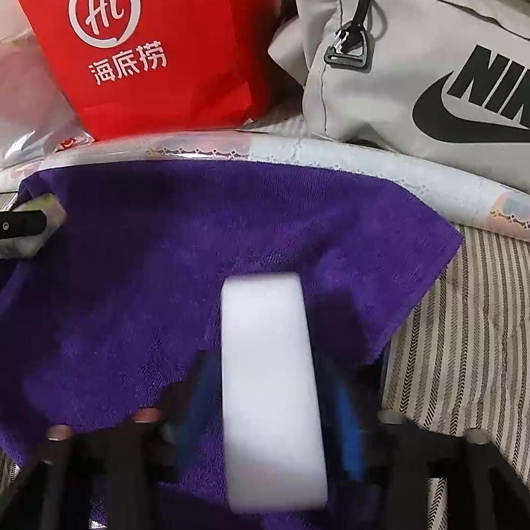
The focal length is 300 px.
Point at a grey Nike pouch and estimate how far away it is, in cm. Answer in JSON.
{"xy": [432, 62], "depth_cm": 12.6}
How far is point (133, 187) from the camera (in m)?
0.203
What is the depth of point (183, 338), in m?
0.158
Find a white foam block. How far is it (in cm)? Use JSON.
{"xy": [275, 458], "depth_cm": 8.0}
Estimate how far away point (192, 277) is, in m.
0.177
